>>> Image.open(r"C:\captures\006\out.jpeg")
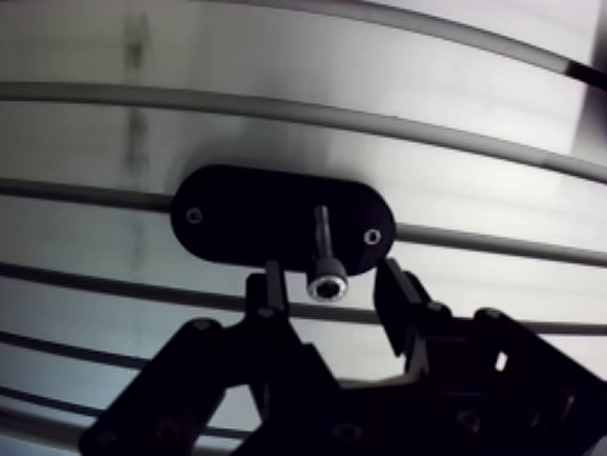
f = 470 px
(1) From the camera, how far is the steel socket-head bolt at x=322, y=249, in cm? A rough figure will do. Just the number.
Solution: 19
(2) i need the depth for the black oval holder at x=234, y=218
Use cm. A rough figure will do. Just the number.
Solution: 21
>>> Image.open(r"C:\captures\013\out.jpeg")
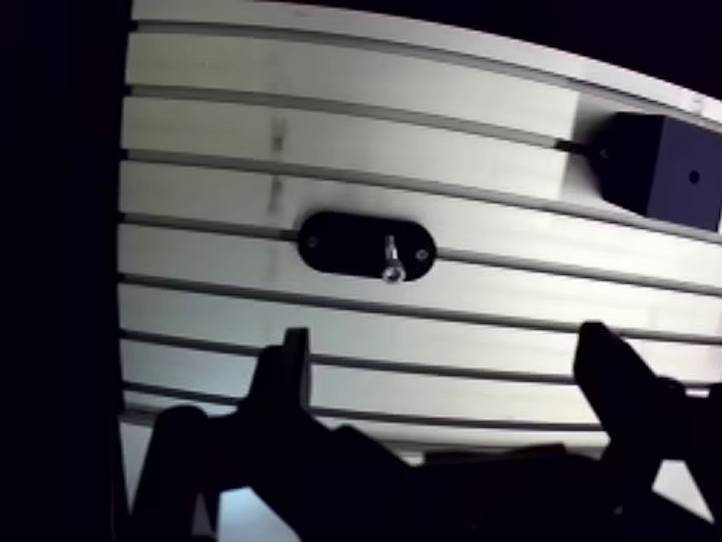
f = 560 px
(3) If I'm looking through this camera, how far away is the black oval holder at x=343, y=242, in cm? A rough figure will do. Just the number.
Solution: 41
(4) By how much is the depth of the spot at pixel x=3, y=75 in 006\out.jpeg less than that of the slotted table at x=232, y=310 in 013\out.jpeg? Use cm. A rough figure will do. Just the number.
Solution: 25
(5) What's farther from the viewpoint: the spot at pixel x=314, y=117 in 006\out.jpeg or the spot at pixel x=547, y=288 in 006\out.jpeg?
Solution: spot at pixel x=547, y=288 in 006\out.jpeg
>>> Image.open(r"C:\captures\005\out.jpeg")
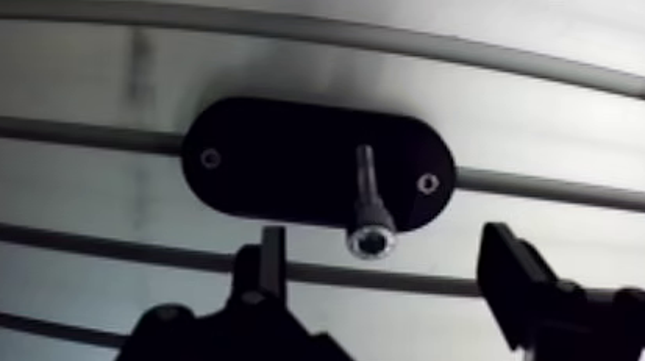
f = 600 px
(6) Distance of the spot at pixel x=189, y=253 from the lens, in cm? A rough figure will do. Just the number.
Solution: 25
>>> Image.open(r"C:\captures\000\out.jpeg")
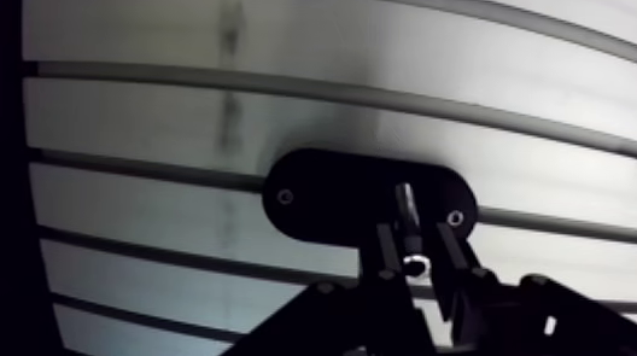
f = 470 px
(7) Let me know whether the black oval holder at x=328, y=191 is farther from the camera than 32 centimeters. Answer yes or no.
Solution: No.
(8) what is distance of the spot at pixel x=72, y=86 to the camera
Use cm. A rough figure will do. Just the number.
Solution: 22
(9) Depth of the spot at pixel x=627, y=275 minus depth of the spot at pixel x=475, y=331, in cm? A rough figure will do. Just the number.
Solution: 12
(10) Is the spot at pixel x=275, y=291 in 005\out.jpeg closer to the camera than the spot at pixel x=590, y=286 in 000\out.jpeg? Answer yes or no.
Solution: Yes.
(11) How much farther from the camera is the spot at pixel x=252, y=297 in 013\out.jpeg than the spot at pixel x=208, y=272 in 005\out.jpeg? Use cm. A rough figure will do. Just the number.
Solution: 18
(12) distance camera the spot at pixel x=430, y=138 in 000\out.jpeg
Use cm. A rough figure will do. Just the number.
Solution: 22
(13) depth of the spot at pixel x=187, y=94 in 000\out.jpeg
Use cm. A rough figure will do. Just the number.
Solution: 22
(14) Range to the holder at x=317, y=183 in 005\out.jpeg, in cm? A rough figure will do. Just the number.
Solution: 22
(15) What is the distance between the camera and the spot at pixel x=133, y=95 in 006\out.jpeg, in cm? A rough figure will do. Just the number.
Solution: 20
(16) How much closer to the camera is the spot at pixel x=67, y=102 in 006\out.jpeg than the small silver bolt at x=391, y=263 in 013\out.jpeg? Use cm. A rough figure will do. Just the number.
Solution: 19
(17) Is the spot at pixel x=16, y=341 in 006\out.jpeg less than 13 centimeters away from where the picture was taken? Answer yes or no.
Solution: No.
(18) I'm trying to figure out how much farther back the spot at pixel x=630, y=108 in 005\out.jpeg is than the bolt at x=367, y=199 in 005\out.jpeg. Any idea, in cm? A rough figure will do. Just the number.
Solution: 3
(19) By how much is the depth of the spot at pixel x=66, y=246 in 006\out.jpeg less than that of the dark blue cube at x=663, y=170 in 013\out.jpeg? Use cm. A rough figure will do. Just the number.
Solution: 13
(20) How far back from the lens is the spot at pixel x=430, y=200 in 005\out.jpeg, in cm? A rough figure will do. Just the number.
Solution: 23
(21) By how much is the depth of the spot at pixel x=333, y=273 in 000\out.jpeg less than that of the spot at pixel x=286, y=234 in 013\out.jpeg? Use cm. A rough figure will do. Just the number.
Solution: 18
